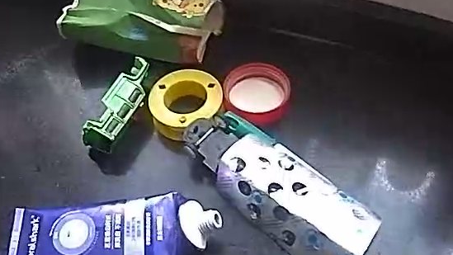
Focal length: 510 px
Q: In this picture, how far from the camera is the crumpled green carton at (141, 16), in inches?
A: 15.9 inches, roughly.
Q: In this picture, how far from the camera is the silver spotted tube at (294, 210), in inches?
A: 12.0 inches, roughly.
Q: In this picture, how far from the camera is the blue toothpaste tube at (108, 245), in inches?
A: 12.7 inches, roughly.
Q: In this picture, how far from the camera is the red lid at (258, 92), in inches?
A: 15.1 inches, roughly.
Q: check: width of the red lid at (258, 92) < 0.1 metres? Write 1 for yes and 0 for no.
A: 1
